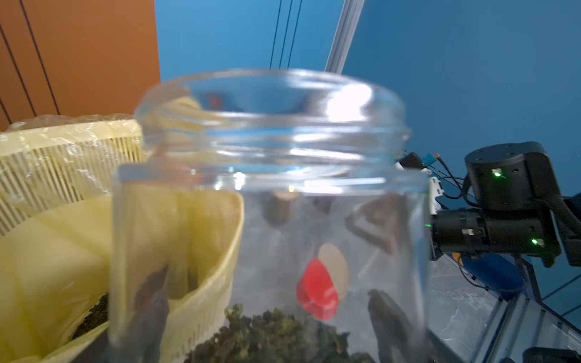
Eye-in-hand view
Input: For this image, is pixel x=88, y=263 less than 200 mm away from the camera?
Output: no
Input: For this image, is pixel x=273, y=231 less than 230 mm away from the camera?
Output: yes
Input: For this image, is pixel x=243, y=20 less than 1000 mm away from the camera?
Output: yes
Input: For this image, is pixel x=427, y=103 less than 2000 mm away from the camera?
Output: yes
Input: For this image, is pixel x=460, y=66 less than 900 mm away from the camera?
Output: yes
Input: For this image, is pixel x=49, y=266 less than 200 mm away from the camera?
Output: no
